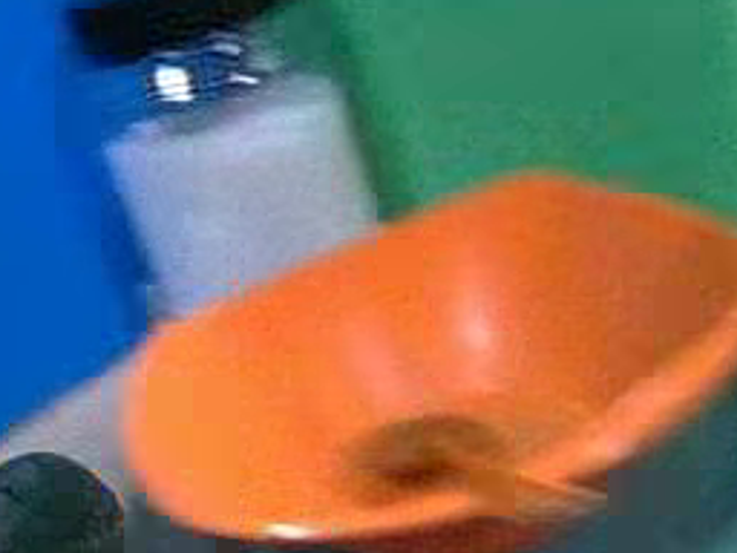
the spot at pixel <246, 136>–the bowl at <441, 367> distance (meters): 0.17
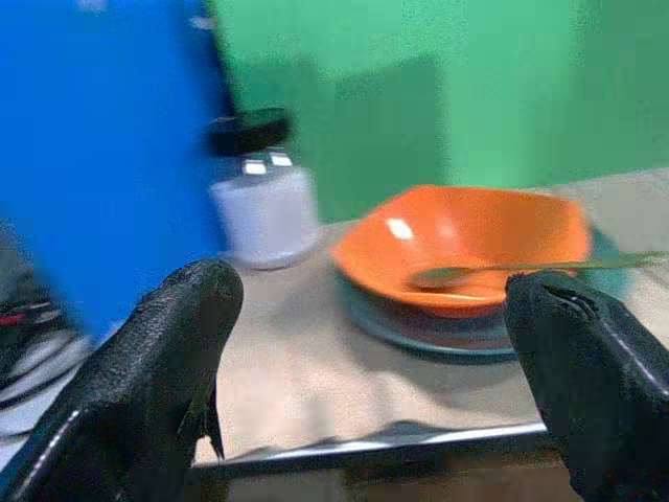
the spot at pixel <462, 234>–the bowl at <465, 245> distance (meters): 0.01
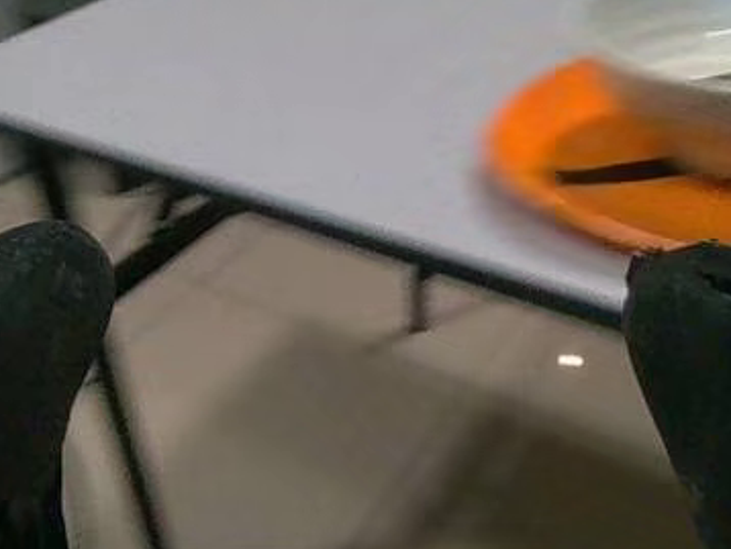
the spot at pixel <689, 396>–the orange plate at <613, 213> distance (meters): 0.28
